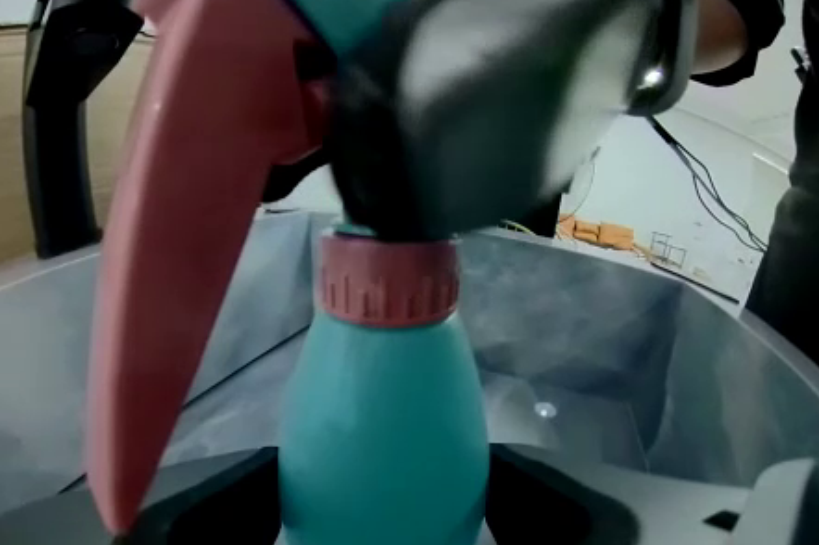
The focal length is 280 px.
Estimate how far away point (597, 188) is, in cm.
270.4
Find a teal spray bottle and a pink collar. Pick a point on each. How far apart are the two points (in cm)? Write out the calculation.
Teal spray bottle: pixel (382, 469), depth ~ 5.5 cm
Pink collar: pixel (388, 278), depth ~ 5.2 cm
Gap across the image ~ 4.0 cm
Depth gap = 5.5 - 5.2 = 0.3 cm
Distance = sqrt(gap across the image**2 + depth gap**2) = sqrt(4.0**2 + 0.3**2) = 4.0 cm
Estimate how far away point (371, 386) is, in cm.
5.5
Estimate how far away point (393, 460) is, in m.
0.055
